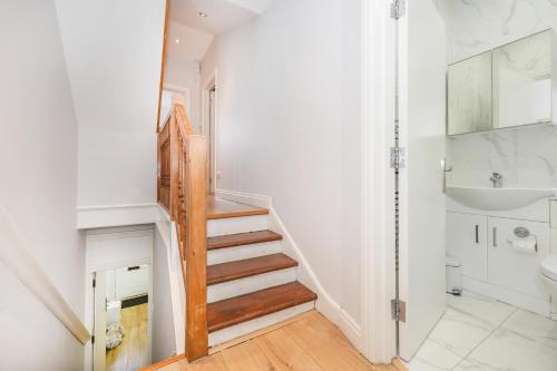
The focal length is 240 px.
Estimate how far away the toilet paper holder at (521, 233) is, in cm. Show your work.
Endpoints: (513, 232), (530, 232)
Physical size ≈ 12.7 cm
Apparent size = 530 - 513 = 17 px
Distance = focal length × physical size / apparent size = 240 × 12.7 / 17 = 179.3 cm
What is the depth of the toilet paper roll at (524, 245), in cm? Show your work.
Endpoints: (508, 242), (537, 241)
Physical size ≈ 20.3 cm
Apparent size = √((537 - 508)² + (242 - 241)²) = 29 px
Distance = focal length × physical size / apparent size = 240 × 20.3 / 29 = 168.0 cm
